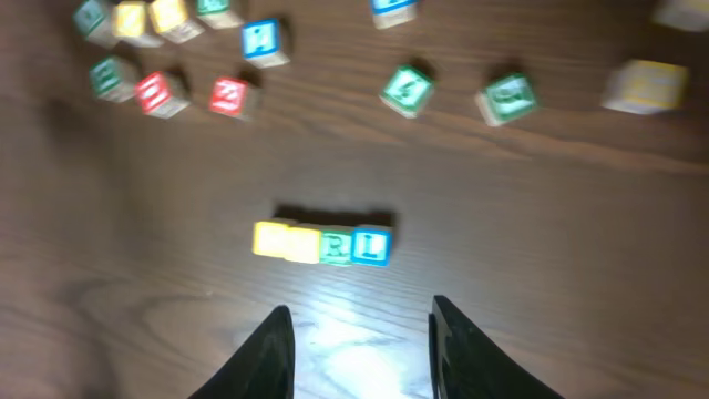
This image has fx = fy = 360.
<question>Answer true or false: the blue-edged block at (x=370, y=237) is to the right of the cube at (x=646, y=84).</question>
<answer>False.</answer>
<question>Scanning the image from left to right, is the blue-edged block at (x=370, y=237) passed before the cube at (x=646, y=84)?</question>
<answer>Yes.</answer>
